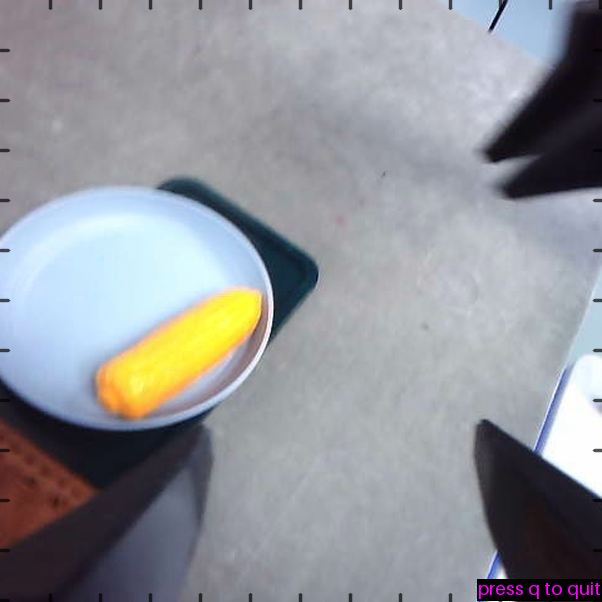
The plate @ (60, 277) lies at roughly 43.6 centimetres from the camera.
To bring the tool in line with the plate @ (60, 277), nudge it left.
